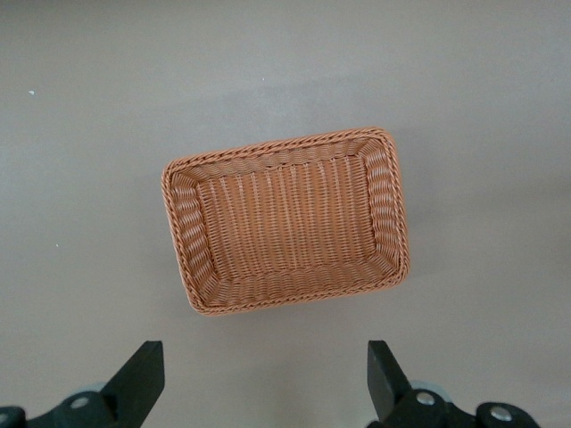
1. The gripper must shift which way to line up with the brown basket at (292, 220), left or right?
right
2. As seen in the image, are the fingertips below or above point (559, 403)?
above
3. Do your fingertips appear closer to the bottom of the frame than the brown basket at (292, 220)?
yes
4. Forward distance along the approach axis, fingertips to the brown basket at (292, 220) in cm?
40 cm
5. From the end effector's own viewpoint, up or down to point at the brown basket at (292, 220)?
up
